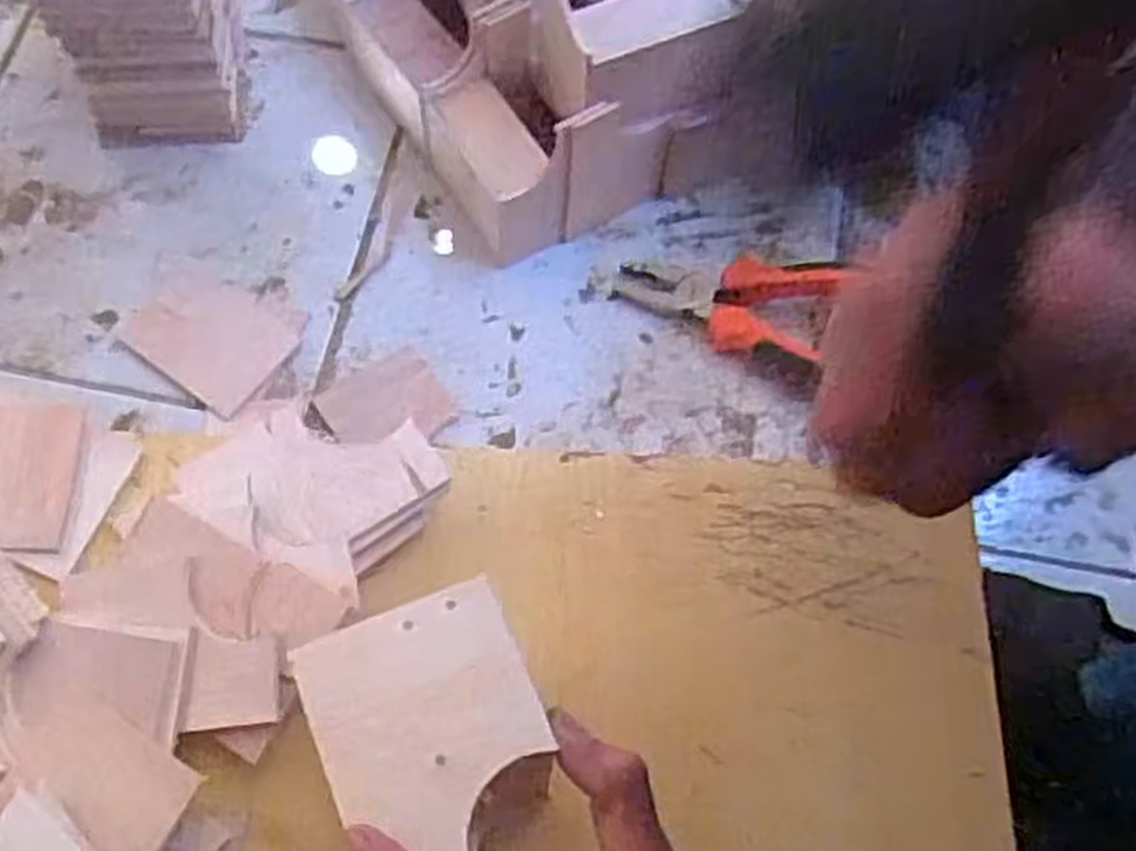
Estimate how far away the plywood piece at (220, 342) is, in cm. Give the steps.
Edge pixels: (149, 298), (265, 387)
Physical span ≈ 9.4 cm
Apparent span = √((265 - 149)² + (387 - 298)²) = 146 px
Focal length ≈ 1030 px
Depth = focal length · physical span / apparent span = 1030 · 9.4 / 146 = 66.3 cm
